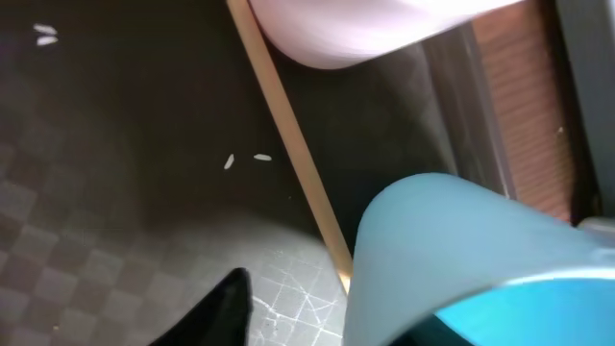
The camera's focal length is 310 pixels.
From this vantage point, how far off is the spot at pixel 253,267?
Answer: 13.0 centimeters
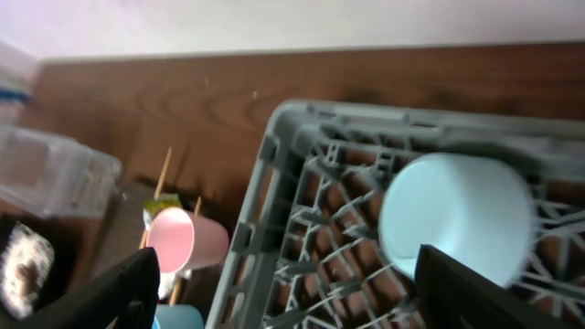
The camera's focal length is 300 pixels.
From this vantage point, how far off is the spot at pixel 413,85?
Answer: 36.2 centimeters
